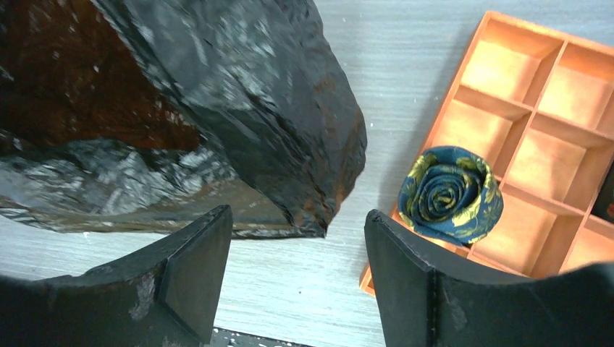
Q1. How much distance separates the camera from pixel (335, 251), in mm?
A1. Roughly 403 mm

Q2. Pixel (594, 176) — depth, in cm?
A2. Roughly 32.8 cm

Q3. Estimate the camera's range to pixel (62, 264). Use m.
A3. Roughly 0.469 m

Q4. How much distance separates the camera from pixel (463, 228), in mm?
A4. Roughly 306 mm

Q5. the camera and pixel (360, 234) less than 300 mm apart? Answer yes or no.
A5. No

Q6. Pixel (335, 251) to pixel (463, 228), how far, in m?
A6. Roughly 0.158 m

